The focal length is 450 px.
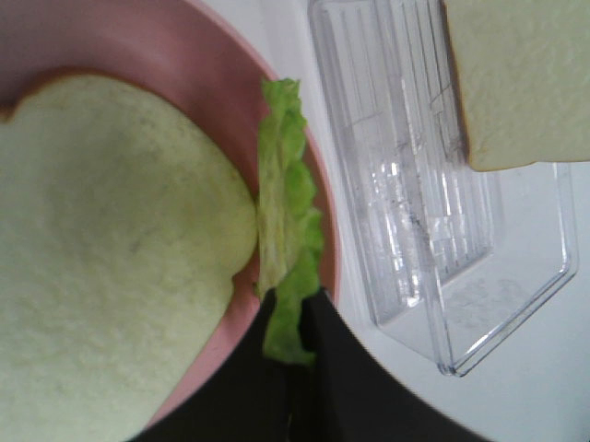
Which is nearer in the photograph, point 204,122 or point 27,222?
point 27,222

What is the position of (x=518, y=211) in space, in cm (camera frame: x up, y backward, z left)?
(-0.7, -32.6, -16.0)

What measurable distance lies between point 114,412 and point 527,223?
0.931 feet

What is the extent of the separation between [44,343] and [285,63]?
5.61 inches

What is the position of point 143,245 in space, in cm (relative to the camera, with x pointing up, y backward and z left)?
(-1.4, -14.5, 4.7)

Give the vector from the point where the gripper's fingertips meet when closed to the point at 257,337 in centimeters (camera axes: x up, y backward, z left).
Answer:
(0.5, 3.0, 0.7)

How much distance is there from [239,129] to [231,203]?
31 millimetres

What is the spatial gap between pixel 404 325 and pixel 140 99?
7.58 inches

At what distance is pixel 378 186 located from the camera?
0.799 ft

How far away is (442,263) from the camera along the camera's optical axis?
0.281 m

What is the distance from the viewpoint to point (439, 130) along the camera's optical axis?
26.9cm

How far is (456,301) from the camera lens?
0.877 ft

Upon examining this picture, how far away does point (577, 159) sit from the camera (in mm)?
238

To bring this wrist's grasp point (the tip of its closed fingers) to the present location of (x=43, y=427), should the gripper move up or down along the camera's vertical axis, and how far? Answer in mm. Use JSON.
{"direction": "down", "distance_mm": 33}

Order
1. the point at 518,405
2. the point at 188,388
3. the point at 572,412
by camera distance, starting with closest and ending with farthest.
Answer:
1. the point at 188,388
2. the point at 518,405
3. the point at 572,412

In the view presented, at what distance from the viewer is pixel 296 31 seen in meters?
0.206

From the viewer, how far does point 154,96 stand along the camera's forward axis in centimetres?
14.7

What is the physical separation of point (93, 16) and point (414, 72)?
0.170m

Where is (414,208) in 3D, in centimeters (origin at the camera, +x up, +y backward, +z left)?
(-0.3, -19.6, -5.2)

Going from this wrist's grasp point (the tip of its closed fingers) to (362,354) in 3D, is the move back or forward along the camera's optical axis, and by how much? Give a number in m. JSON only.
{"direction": "back", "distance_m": 0.036}

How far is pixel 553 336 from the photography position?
0.379 meters

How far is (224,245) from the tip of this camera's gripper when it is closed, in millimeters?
50

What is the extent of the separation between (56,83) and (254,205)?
0.243 feet

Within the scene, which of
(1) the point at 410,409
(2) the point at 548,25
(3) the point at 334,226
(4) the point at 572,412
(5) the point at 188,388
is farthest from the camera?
(4) the point at 572,412

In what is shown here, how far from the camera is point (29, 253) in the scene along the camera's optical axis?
126mm

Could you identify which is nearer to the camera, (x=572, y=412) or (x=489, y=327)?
(x=489, y=327)

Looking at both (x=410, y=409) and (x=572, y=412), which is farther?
(x=572, y=412)
